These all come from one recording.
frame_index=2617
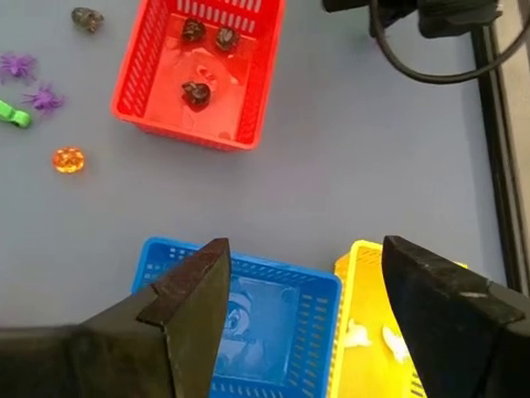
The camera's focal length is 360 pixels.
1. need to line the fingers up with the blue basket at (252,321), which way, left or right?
Left.
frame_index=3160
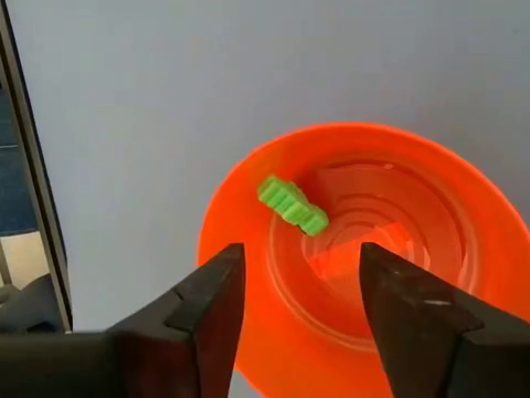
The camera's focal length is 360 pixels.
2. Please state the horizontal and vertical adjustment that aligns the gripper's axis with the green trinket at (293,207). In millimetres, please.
2 millimeters left / 1 millimeter up.
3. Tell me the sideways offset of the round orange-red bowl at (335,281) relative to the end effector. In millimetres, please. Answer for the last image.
19 millimeters right.
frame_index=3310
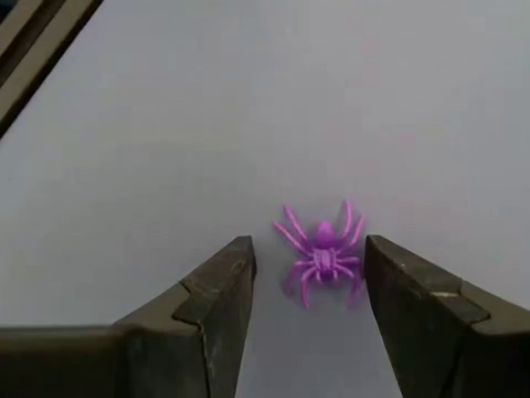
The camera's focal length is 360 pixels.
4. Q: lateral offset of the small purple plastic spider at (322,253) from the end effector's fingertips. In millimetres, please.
4 millimeters right.
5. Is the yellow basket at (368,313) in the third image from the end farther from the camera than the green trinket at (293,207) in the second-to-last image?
Yes.
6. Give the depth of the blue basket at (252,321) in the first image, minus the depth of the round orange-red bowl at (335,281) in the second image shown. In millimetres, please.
142 millimeters.
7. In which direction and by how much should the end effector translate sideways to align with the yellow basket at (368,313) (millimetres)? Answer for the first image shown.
82 millimeters right.
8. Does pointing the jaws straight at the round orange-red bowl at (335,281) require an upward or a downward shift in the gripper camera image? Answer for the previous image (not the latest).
Down.
